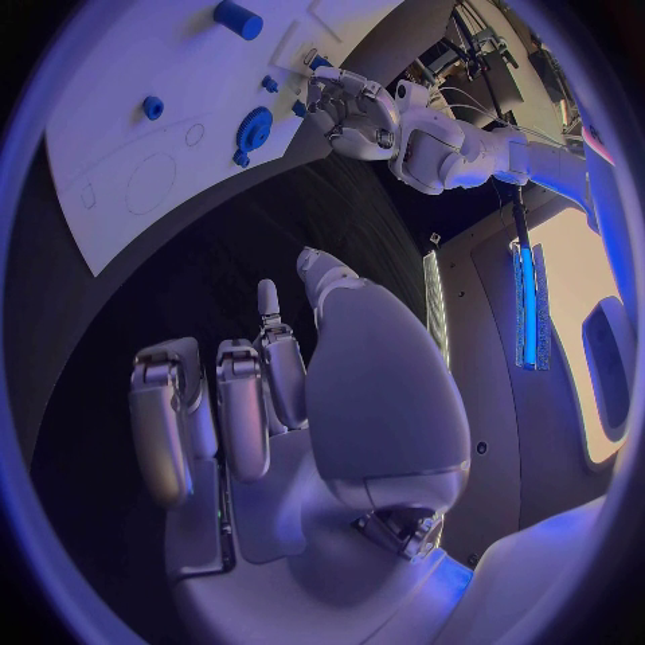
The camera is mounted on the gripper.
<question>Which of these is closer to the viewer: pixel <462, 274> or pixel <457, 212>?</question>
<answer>It looks like pixel <462, 274> is nearer.</answer>
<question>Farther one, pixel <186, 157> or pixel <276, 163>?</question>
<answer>It would be pixel <276, 163>.</answer>
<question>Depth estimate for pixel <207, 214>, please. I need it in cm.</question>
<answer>Its depth is about 28.2 cm.</answer>
